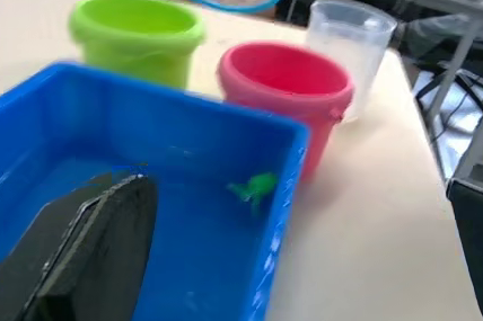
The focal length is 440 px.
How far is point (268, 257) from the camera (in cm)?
19.3
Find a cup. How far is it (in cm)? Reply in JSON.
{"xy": [348, 35], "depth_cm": 42.3}
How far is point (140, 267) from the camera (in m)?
0.087
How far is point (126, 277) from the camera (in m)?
0.077
